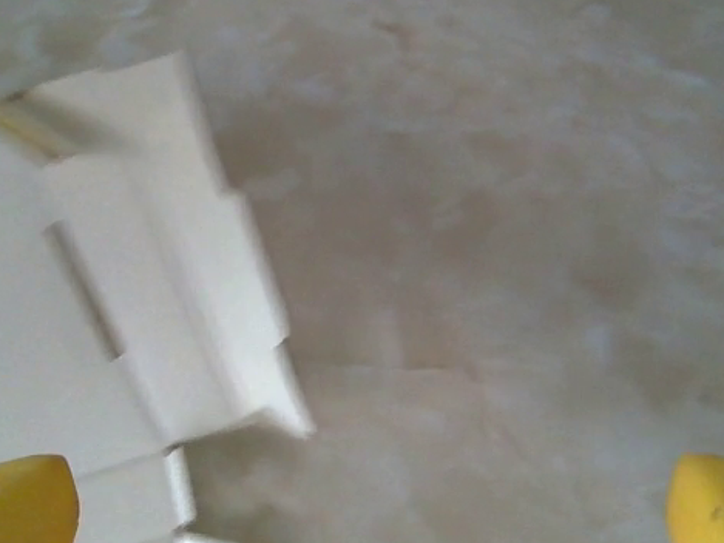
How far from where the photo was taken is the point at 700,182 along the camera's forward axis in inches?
10.51

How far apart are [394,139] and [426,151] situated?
0.67 inches

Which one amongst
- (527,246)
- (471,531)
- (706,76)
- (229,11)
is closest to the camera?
(471,531)

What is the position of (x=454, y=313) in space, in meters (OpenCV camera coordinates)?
(0.039, 0.018, 0.255)

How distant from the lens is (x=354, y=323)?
0.257 meters

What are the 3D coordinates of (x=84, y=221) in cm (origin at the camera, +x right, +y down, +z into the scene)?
(-8.3, -1.5, 18.1)

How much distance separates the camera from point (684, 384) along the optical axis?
0.774ft

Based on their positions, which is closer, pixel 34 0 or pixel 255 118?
pixel 255 118

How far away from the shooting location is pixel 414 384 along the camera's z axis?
24.5 cm

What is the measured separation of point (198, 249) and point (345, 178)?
11.7 centimetres

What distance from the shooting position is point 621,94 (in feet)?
0.943

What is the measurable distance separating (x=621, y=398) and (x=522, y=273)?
0.207 feet

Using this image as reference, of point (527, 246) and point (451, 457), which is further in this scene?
point (527, 246)

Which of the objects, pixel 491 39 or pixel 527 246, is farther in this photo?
pixel 491 39

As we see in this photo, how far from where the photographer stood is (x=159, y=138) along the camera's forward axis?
0.549ft

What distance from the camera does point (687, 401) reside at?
0.766ft

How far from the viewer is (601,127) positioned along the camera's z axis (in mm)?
282

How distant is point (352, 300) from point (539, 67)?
0.151 m

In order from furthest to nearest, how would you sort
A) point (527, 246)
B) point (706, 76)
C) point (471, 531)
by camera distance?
1. point (706, 76)
2. point (527, 246)
3. point (471, 531)

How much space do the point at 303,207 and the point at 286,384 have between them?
0.107 m

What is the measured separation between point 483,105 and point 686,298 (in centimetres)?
12.6

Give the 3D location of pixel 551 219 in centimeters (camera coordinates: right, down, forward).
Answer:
(8.4, -2.3, 26.7)

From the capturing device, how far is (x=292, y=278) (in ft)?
0.877
